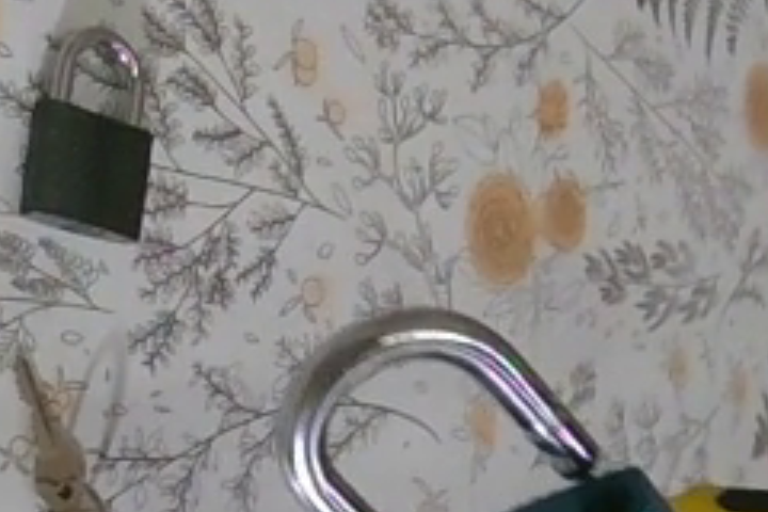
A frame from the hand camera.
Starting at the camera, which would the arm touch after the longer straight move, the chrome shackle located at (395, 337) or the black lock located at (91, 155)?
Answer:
The black lock.
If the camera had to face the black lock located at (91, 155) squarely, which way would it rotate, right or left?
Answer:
Left.
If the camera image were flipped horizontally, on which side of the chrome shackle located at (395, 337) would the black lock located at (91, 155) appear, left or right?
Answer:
Right.
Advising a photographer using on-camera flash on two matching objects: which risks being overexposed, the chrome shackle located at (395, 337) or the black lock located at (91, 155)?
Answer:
The chrome shackle.
